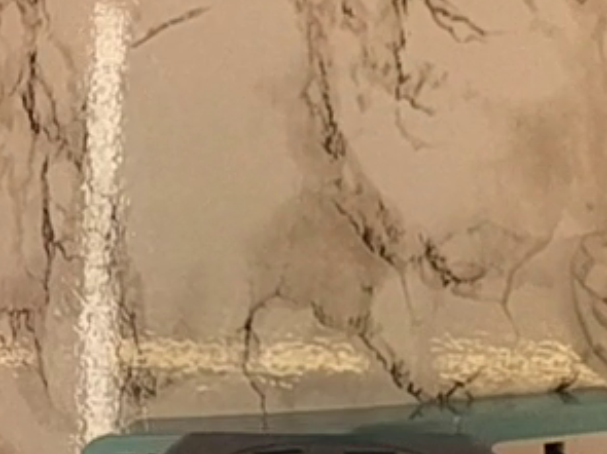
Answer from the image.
- point (346, 224) ↔ point (40, 356) distance (cm): 10.7
- depth of point (136, 42) (cm): 22.8
- measured depth of point (396, 192) (cm): 21.0
- estimated depth of point (457, 74) (cm): 21.3
- point (346, 224) camera range (cm): 21.1
- camera range to point (91, 27) (cm): 23.1
- camera depth of point (120, 376) (cm): 21.3
